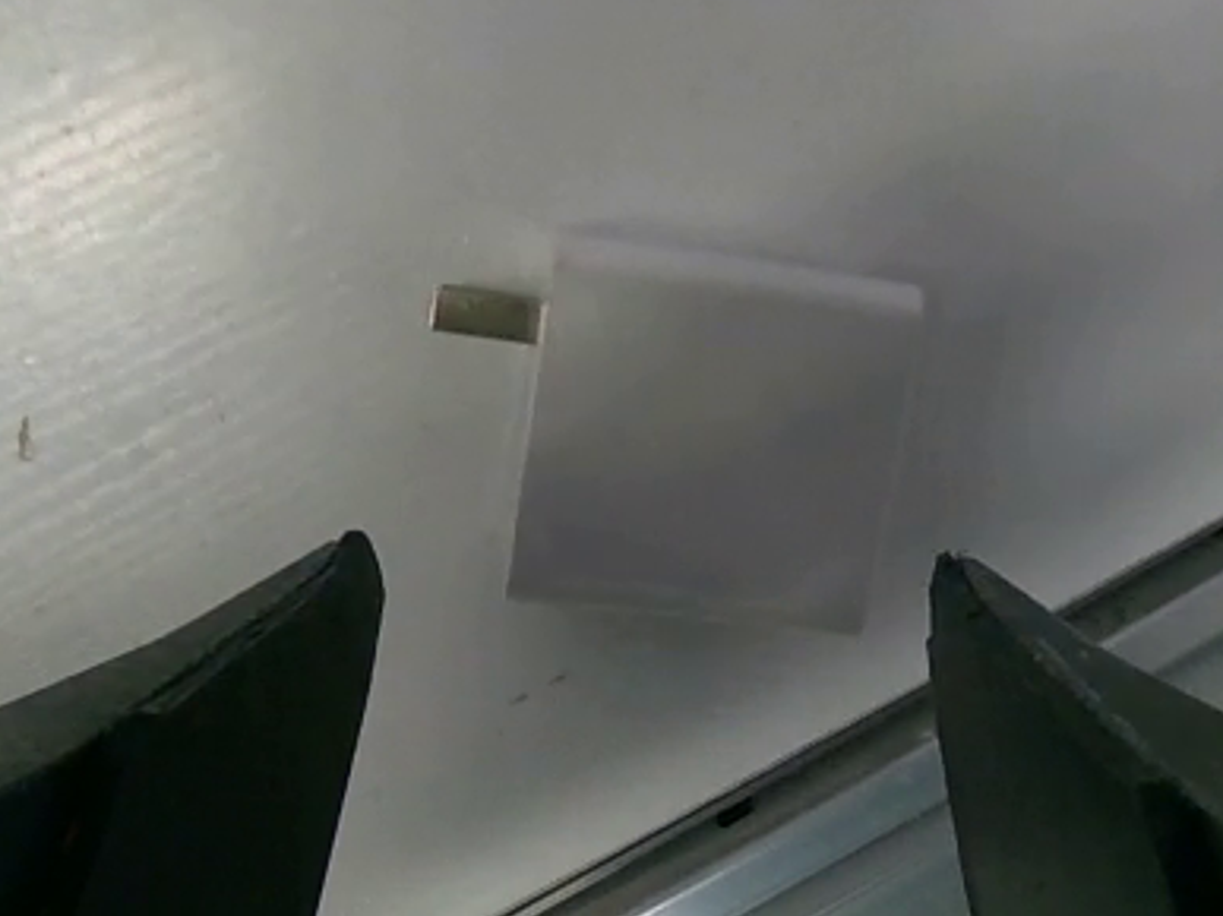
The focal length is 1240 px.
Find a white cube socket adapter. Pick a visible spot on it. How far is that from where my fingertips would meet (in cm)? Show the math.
Where the fingertips would meet: at (651, 578), depth ≈ 14.9 cm
White cube socket adapter: at (722, 399), depth ≈ 18.2 cm
Ahead = object depth - fingertip depth = 18.2 - 14.9 = 3.3 cm
Right of the fingertips ≈ 0.9 cm
Down from the fingertips ≈ -2.2 cm
Distance = √(ahead² + right² + down²) = √(3.3² + 0.9² + (-2.2)²) = 4.1 cm
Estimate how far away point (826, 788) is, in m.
0.223
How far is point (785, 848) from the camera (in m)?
0.222
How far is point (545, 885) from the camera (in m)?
0.218
